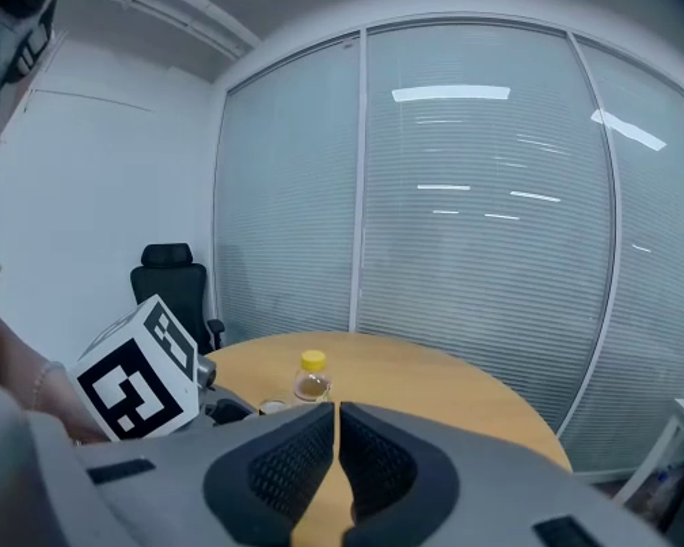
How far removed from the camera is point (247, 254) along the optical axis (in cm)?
118.1

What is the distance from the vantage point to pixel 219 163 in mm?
1266

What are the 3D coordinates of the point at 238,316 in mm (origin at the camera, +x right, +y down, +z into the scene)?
(-704, 283, 1272)

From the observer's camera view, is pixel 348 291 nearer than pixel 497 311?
No

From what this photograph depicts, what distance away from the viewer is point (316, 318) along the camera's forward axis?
1.006 meters

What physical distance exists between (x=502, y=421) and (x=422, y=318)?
1.603ft

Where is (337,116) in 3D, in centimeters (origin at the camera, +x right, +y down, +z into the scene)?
(-1.8, -76.9, 89.2)

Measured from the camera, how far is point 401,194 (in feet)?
2.653

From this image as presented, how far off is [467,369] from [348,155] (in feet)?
3.229

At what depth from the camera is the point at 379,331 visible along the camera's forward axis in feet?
2.879

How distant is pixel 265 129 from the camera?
1.076 meters

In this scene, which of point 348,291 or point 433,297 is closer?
point 433,297

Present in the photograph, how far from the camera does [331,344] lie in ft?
2.461

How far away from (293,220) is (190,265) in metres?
0.860

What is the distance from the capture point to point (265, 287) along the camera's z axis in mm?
1139

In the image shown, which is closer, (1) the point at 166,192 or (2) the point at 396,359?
(2) the point at 396,359

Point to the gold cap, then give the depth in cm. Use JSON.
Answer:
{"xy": [314, 360], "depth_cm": 30.5}

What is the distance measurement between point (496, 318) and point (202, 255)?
5.863ft
